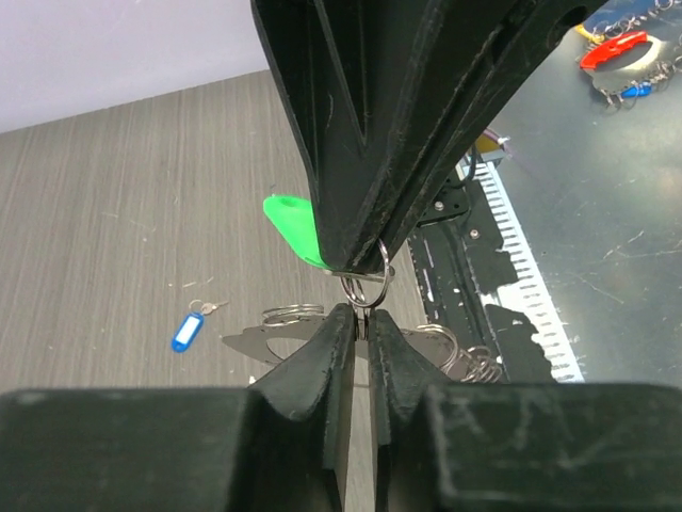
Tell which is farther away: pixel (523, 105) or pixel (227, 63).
pixel (227, 63)
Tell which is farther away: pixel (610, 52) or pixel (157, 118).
pixel (157, 118)
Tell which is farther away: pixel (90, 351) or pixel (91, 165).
pixel (91, 165)
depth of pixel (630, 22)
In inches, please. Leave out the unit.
25.5
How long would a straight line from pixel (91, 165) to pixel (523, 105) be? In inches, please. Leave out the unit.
25.1
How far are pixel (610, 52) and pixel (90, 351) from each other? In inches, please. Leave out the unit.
30.3
